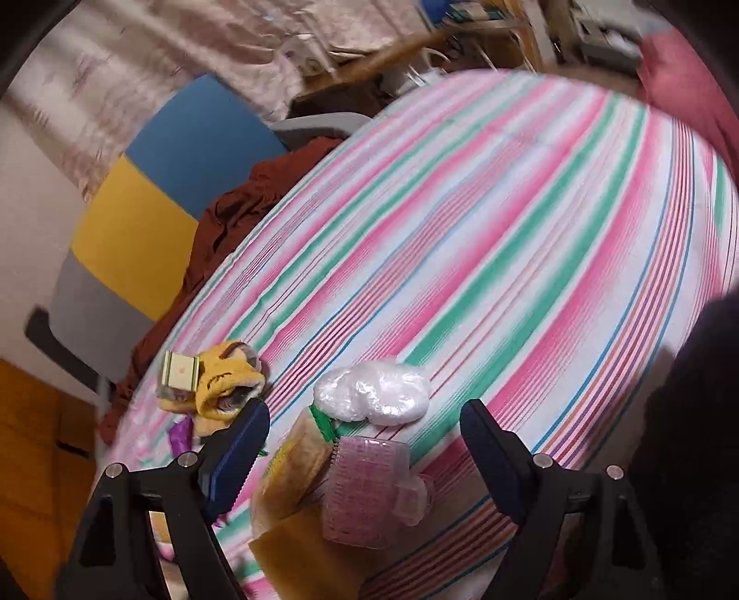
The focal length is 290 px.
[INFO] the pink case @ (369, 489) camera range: 13.4cm.
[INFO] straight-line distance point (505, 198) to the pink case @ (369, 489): 23.8cm.
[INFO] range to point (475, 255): 19.8cm.
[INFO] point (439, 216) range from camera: 23.0cm.
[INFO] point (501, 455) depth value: 7.5cm.
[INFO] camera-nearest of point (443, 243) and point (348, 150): Point (443, 243).
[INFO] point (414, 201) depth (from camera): 25.4cm.
